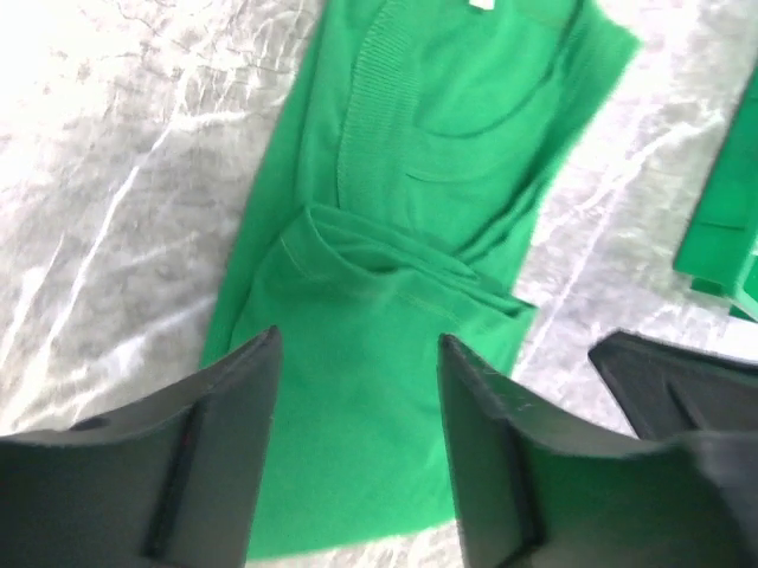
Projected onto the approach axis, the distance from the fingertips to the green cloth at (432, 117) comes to 136 mm.
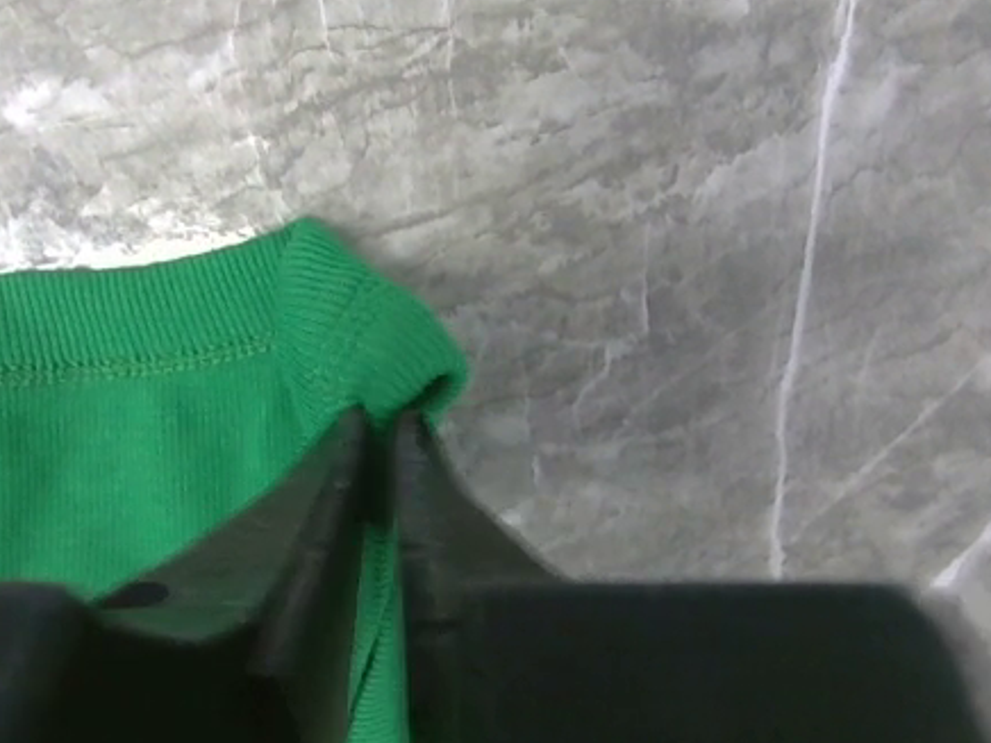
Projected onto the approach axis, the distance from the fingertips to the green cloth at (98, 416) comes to 17 mm.
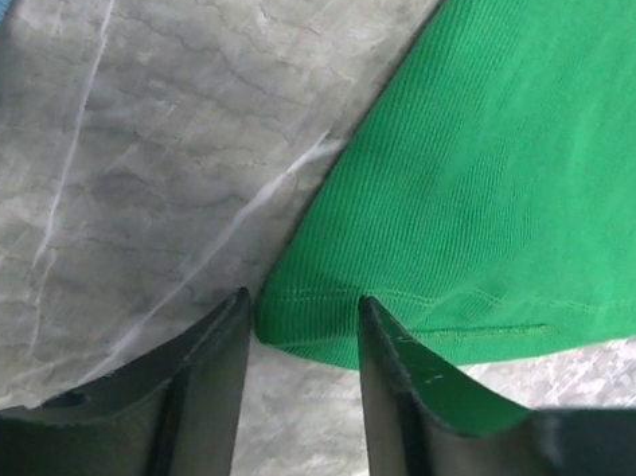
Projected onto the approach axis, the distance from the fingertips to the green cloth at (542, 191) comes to 53 mm.
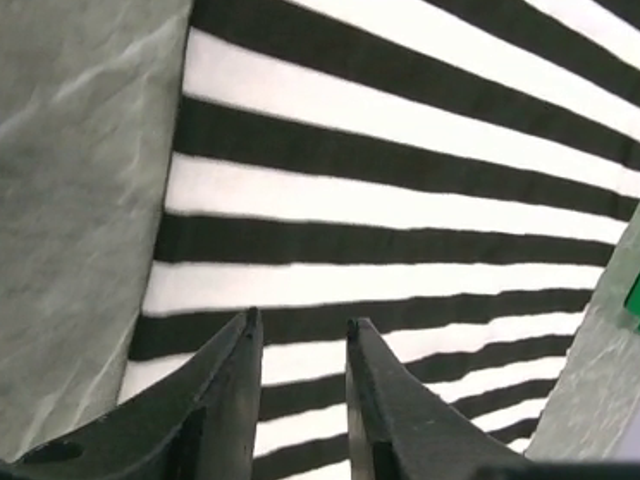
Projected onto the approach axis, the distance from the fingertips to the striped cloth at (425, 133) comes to 151 mm.
